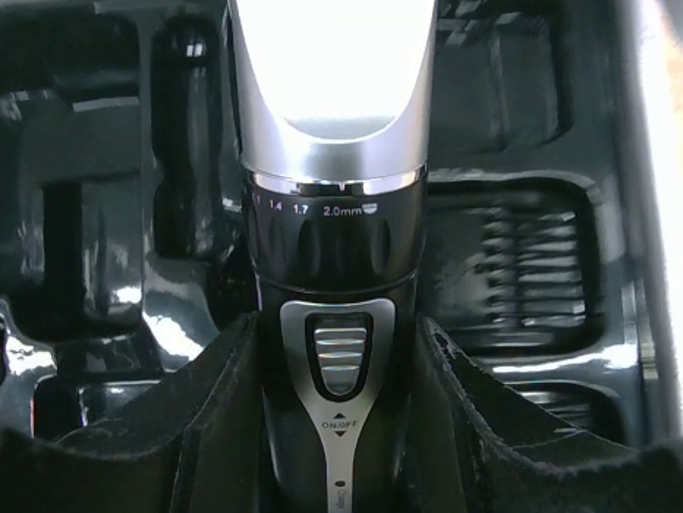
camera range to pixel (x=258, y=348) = 129 mm.
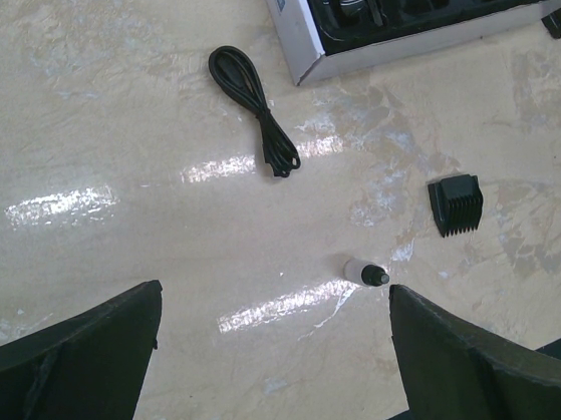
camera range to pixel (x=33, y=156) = 280 mm.
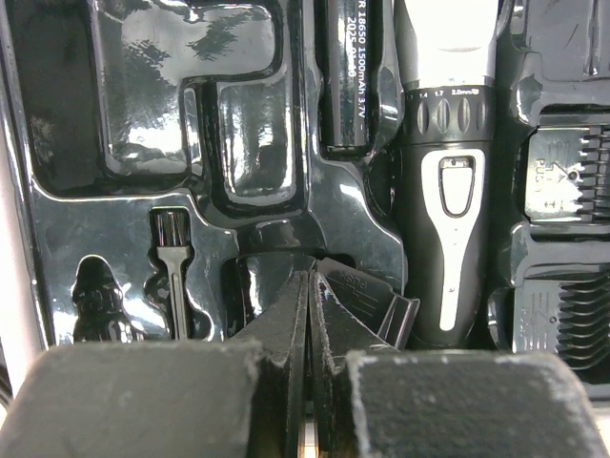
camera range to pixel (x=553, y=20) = 146 mm.
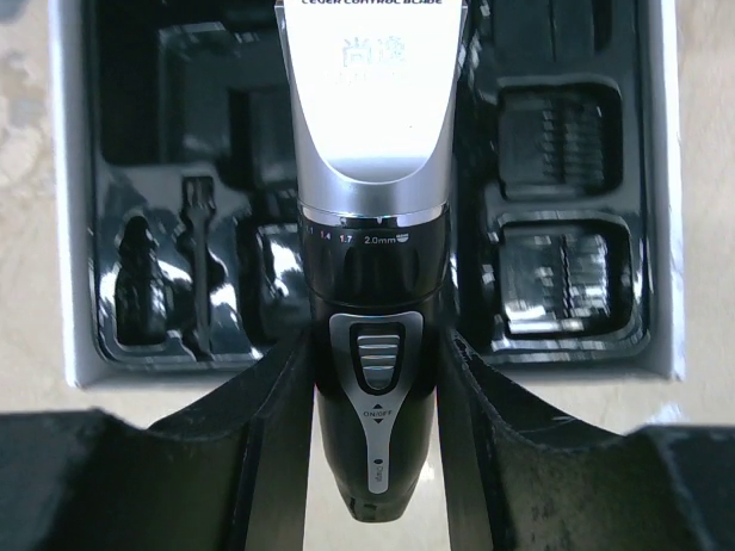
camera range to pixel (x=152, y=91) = 240 mm.
